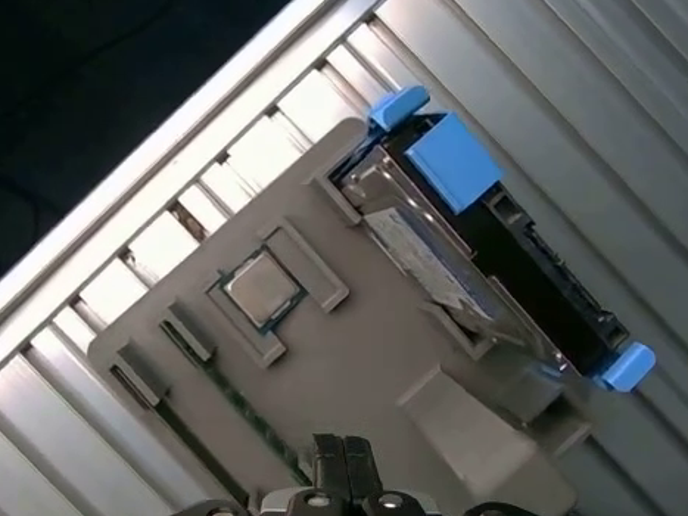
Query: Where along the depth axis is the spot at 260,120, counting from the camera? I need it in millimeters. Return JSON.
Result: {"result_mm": 337}
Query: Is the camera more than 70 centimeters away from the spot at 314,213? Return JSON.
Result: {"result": false}
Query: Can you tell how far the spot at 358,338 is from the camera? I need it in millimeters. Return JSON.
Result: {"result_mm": 338}
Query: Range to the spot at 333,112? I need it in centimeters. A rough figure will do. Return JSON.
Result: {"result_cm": 34}
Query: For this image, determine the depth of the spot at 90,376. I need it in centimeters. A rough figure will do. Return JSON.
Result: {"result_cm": 33}
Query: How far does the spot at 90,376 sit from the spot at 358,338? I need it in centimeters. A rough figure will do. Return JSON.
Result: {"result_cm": 16}
